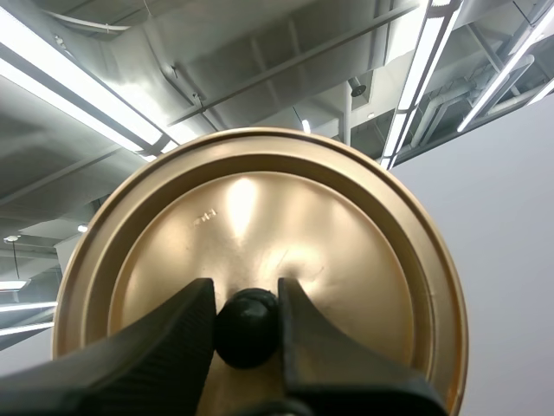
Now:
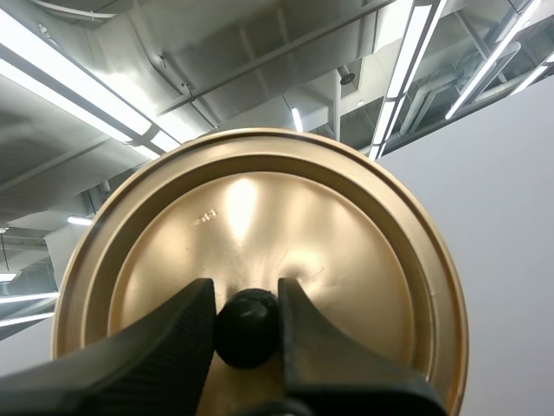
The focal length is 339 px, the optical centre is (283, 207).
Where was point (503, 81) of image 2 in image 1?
[516, 94]
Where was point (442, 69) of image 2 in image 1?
[454, 82]
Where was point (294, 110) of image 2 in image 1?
[305, 122]
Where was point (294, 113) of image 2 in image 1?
[305, 125]
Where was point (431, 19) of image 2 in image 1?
[443, 31]
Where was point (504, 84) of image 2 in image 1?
[517, 97]
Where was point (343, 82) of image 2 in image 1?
[353, 94]
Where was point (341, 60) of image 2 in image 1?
[352, 72]
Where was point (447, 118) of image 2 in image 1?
[458, 130]
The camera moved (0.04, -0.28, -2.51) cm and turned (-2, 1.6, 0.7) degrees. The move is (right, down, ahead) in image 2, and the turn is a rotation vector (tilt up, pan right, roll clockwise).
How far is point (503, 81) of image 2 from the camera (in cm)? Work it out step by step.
Match in image 1: (516, 94)
Lens distortion: small
Without the rotation = (516, 94) rotated by (2, -1.6, -0.7) degrees = (504, 80)
Disparity in x = 504 - 503 = 1 px, too small to triangulate
Depth by eye ~ 427.6 cm
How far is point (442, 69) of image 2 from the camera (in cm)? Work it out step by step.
Match in image 1: (454, 82)
Lens distortion: small
Without the rotation = (454, 82) rotated by (2, -1.6, -0.7) degrees = (443, 68)
Disparity in x = 443 - 442 = 1 px, too small to triangulate
Depth by eye ~ 383.1 cm
